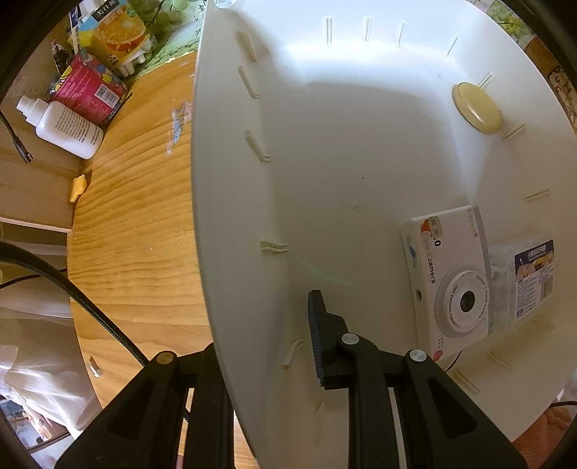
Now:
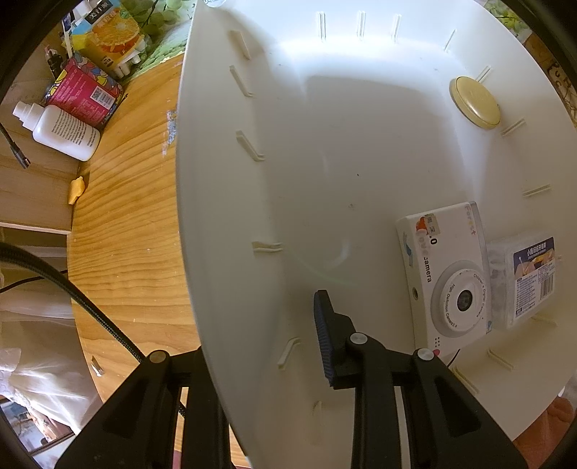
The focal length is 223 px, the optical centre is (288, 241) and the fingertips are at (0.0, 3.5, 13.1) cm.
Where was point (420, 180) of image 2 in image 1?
[423, 184]
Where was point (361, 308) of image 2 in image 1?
[364, 309]
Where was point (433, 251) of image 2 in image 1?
[437, 253]
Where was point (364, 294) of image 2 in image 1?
[369, 295]
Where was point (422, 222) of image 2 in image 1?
[426, 224]
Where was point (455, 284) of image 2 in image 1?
[458, 286]
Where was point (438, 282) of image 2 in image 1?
[441, 283]
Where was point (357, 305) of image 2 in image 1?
[359, 306]
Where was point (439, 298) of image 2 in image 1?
[442, 299]
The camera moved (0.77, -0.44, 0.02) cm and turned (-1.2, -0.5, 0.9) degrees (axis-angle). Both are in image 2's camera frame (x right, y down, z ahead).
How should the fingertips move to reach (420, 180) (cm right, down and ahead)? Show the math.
Match in image 1: (423, 184)
Lens distortion: too large to triangulate
Depth by eye: about 21.6 cm
Right of the camera: about 15.1 cm
Down from the camera: about -7.1 cm
Offset = (right, down, depth) - fingertips = (15.1, -7.1, 21.6) - (0.0, 3.5, 13.1) = (15.1, -10.6, 8.5) cm
Would closing now pinch that exact spot? no
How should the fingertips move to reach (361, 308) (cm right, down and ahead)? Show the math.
Match in image 1: (364, 309)
Lens distortion: small
Corrected for the turn = (364, 309) rotated by (1.2, 0.5, -0.9) degrees = (367, 303)
Parallax in x = 367 - 361 = 6 px, too small to triangulate
Depth by eye: about 21.6 cm
Right of the camera: about 7.7 cm
Down from the camera: about 6.9 cm
Offset = (right, down, depth) - fingertips = (7.7, 6.9, 21.6) - (0.0, 3.5, 13.1) = (7.7, 3.4, 8.5) cm
Would closing now pinch that exact spot? no
